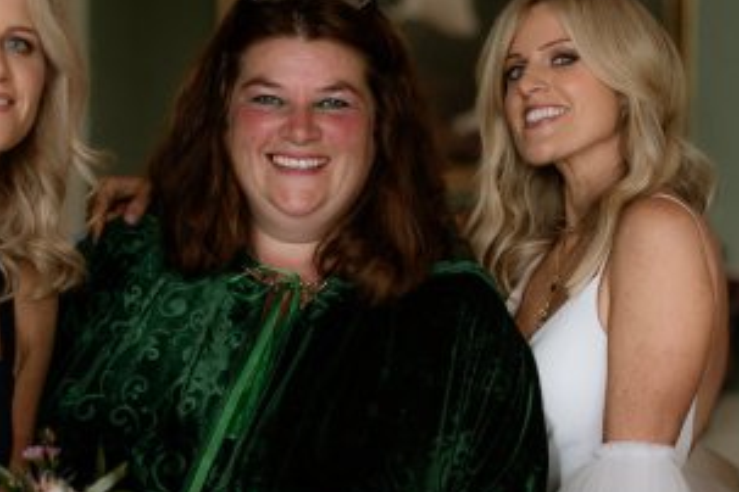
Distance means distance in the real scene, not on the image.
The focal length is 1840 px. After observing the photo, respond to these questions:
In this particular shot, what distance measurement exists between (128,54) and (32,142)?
18.7 feet

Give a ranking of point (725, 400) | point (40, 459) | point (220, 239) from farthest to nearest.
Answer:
point (725, 400) > point (220, 239) > point (40, 459)

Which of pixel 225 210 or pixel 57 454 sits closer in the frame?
pixel 57 454

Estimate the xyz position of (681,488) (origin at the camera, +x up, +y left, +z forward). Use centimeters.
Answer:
(-43, -55, 324)

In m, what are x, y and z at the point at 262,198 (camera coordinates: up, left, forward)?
(0.08, 0.18, 3.17)

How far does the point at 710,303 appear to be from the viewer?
3.30 m

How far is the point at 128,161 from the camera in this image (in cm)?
877

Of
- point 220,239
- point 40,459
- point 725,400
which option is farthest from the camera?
point 725,400

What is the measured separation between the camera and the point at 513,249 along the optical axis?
372cm

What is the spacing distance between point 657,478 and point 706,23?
5798mm

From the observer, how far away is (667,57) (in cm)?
355

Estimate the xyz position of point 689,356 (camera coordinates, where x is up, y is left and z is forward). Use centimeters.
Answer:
(-20, -56, 323)

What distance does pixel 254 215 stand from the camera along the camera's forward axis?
3.27 metres

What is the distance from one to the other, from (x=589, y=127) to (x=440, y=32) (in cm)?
519

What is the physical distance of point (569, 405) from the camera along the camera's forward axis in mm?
3355

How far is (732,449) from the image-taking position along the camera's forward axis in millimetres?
6648

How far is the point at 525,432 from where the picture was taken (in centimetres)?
309

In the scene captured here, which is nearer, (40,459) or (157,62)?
(40,459)

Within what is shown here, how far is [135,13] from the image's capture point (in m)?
8.69

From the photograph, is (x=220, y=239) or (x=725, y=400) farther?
(x=725, y=400)

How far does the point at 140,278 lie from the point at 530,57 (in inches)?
35.3

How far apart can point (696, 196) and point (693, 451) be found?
0.52 meters

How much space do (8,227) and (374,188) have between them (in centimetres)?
66
